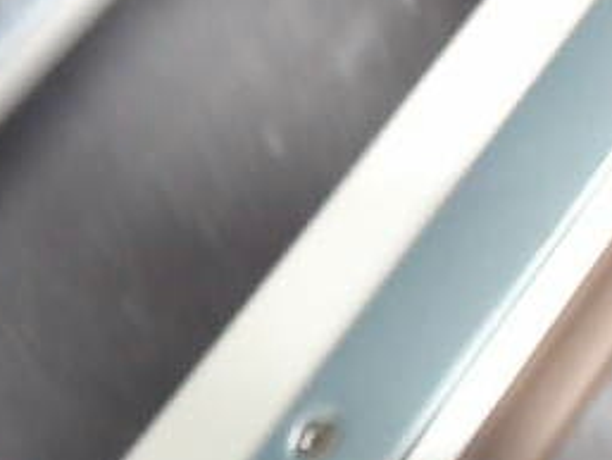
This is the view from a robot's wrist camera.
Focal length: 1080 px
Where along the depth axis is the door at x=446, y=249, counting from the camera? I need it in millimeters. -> 139 mm, roughly.
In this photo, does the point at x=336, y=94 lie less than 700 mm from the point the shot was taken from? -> Yes
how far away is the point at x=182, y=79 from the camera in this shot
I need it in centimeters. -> That's 28.2 cm.
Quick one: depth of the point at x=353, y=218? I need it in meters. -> Close to 0.149 m.
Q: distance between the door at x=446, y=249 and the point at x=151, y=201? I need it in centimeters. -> Roughly 14.1 cm in a straight line.
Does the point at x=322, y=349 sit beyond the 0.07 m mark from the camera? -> Yes
